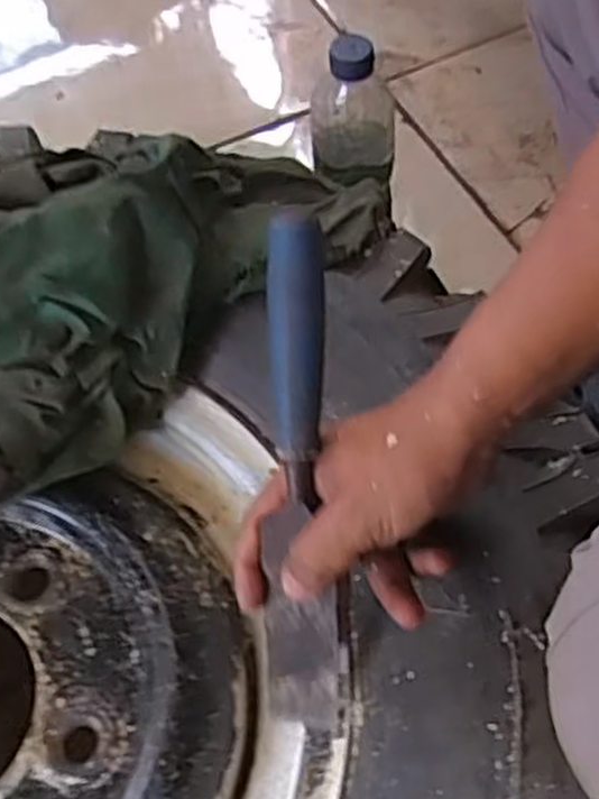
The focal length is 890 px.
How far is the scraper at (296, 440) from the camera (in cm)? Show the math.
Endpoints: (283, 213), (306, 728)
Physical size: about 24.4 cm
Size in pixels = sqrt((306 - 283)^2 + (728 - 213)^2) = 516 px
Distance = focal length * physical size / size in pixels = 890 * 24.4 / 516 = 42.1 cm
